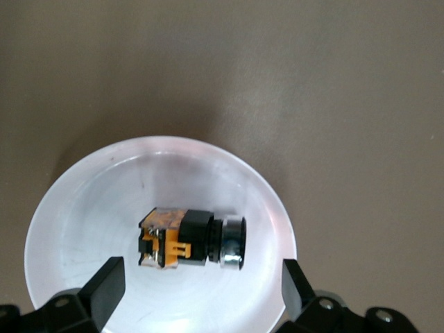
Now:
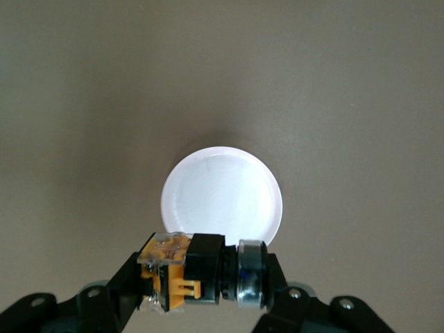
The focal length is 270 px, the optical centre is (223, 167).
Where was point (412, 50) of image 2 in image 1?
out of view
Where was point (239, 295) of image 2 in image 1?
moved
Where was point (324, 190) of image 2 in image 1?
[370, 236]
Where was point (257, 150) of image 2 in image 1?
[252, 153]
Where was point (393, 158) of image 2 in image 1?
out of view
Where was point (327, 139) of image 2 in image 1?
[392, 139]
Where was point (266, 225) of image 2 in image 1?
[259, 303]
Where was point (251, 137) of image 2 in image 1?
[243, 124]
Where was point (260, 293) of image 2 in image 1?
on the gripper
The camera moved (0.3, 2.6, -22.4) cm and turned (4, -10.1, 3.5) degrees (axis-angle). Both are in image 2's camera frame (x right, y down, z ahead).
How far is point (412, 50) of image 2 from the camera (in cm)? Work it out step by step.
Same point in image 1: out of view, so can't triangulate
Estimated depth ≈ 37.6 cm
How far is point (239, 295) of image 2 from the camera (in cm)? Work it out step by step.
Same point in image 1: it moved, so can't triangulate
Estimated depth ≈ 13.1 cm
